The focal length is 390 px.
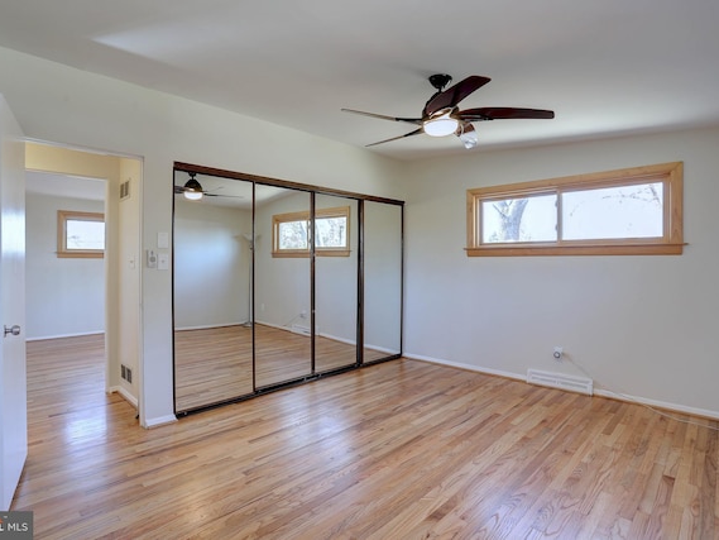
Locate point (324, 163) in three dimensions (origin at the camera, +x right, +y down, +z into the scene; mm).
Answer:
(-372, -1108, 4093)

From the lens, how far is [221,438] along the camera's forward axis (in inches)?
109

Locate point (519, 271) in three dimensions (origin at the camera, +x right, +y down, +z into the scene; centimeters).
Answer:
(171, 1, 424)

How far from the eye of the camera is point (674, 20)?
6.38 ft

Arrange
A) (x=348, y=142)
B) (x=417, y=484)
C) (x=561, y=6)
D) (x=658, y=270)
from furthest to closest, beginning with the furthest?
(x=348, y=142)
(x=658, y=270)
(x=417, y=484)
(x=561, y=6)

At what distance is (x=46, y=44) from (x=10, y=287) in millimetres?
1436

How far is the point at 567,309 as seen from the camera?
13.0 ft

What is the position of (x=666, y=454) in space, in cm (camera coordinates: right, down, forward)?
(202, 122, 265)

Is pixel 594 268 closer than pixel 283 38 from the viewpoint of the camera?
No

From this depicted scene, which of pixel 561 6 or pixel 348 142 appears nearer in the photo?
pixel 561 6

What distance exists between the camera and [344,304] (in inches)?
180

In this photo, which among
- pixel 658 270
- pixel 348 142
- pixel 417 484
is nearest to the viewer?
pixel 417 484

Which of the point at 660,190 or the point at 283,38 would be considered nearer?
the point at 283,38

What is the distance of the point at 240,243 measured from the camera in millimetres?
3531

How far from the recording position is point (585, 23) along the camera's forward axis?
1.98m

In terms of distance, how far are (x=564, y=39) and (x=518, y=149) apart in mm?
2111

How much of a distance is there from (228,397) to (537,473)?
2.44m

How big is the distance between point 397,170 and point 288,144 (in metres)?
1.67

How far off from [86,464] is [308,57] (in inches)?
111

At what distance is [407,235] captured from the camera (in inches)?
200

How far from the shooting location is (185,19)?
1.99 metres

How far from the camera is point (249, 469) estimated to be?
2344mm

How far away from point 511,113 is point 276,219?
225cm
